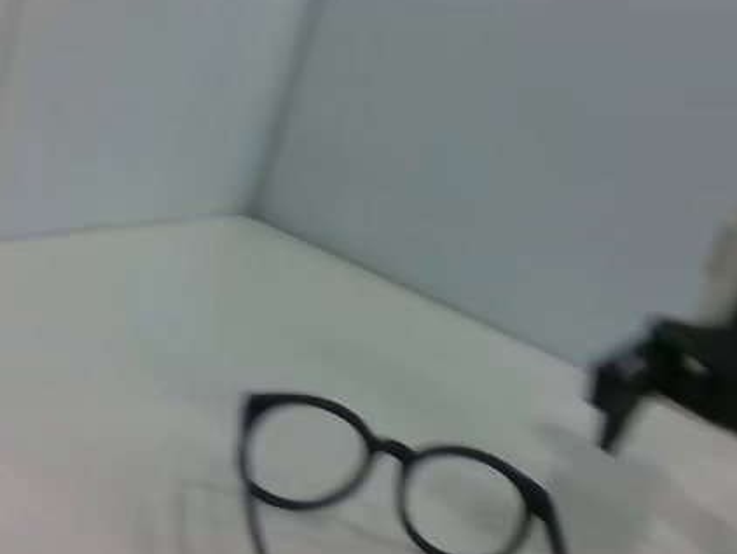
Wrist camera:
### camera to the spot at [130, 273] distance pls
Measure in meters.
Roughly 0.713 m from the viewpoint.

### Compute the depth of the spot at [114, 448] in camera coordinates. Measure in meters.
Somewhere near 0.478 m.

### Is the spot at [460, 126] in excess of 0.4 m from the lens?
yes

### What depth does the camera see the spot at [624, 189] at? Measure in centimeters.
That's 88.3 cm.

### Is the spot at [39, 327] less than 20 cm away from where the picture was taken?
no

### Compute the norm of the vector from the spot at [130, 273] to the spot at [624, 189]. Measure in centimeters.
approx 41.0 cm

